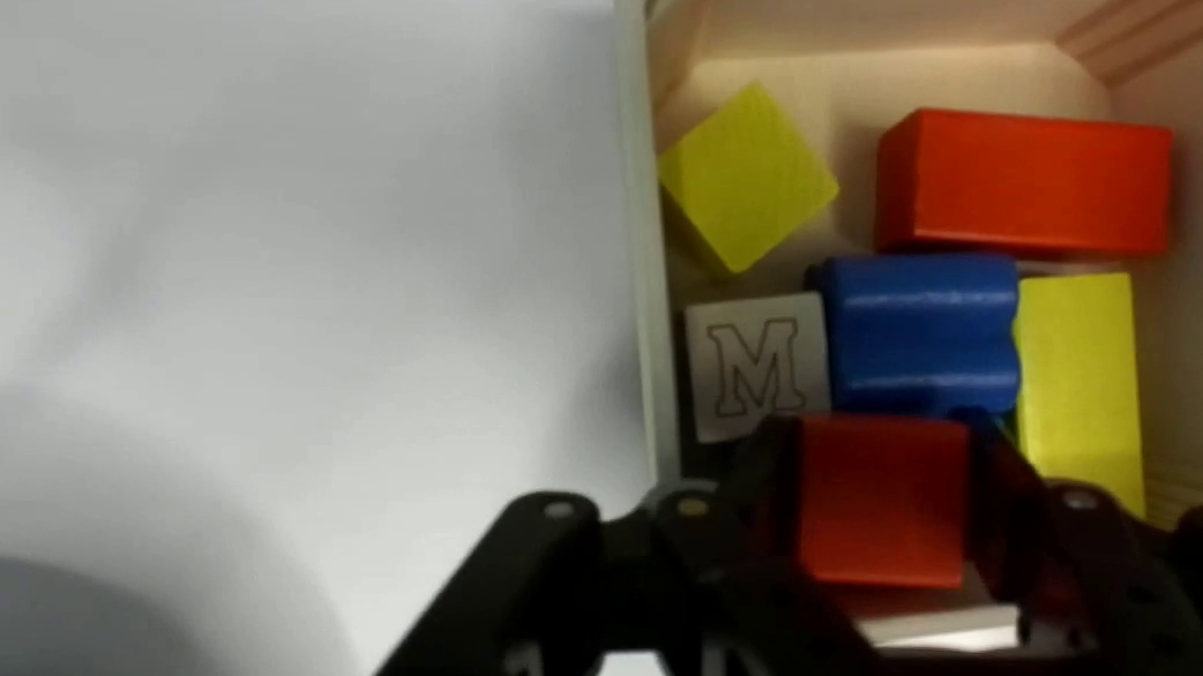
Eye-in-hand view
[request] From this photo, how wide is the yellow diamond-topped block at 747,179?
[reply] Roughly 3.6 cm
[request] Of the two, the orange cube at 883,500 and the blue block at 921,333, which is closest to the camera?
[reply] The orange cube
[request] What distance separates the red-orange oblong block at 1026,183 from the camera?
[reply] Roughly 19.0 cm
